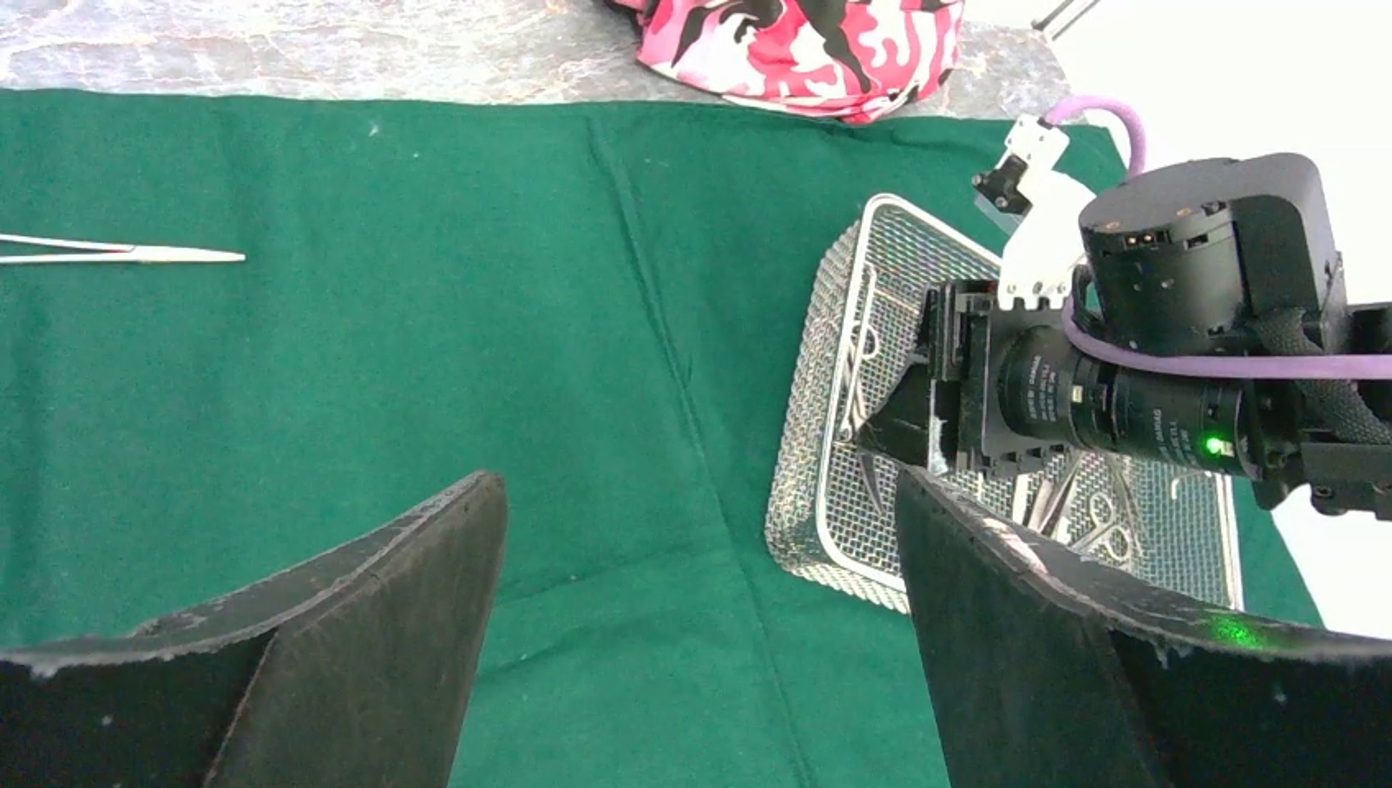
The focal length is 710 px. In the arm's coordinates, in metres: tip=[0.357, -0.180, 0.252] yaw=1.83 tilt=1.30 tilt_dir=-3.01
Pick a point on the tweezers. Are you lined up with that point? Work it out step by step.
Tweezers: at (99, 253)
Spot straight below the gripper: (506, 601)
Offset right in the image ≈ -0.197 m
Offset up in the image ≈ 0.143 m
Image right, in the arm's axes = (cos(yaw), sin(yaw)) = (cos(1.83), sin(1.83)) = (-0.256, 0.967)
Image up, in the arm's axes = (-sin(yaw), cos(yaw)) = (-0.967, -0.256)
Move = offset right · image right + offset up · image up = -0.197 · (-0.256, 0.967) + 0.143 · (-0.967, -0.256) = (-0.088, -0.227) m
Goal = tip + move = (0.357, -0.180) + (-0.088, -0.227) = (0.269, -0.407) m
Distance to move = √((-0.088)² + (-0.227)²) = 0.243 m
Lined up (within 0.02 m)? 0.243 ≥ 0.02, so no
